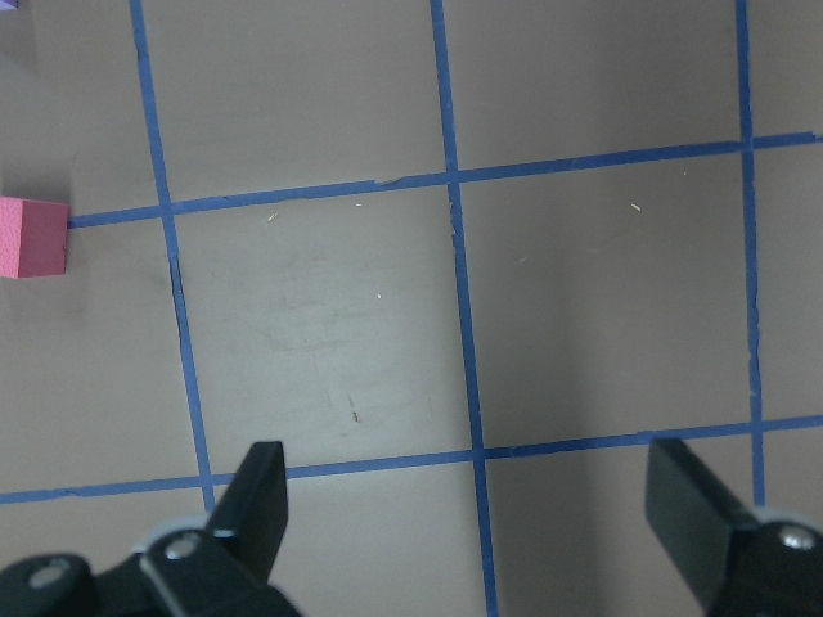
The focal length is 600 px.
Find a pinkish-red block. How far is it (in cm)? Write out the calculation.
Position in the image: (32, 225)
Endpoints: (34, 201), (34, 275)
Apparent size = 275 − 201 = 74 px
Actual size ≈ 5.8 cm
Depth = focal length × actual size / apparent size = 600 × 5.8 / 74 = 47.0 cm
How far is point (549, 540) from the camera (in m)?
0.536
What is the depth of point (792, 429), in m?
0.522
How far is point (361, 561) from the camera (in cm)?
54.1
